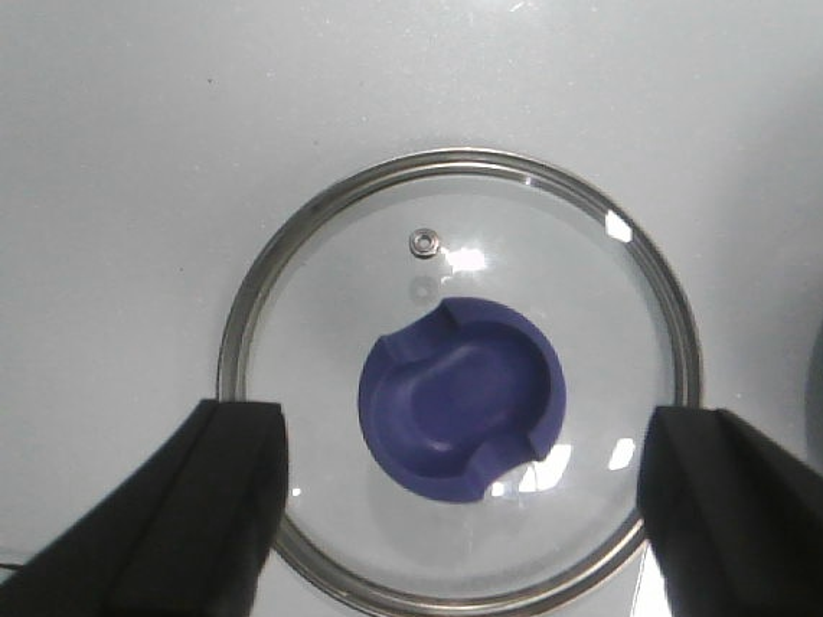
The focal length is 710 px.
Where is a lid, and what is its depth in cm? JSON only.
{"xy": [469, 333], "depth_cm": 21.3}
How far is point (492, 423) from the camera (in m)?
0.216
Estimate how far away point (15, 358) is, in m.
0.261
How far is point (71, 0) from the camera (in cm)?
26.6
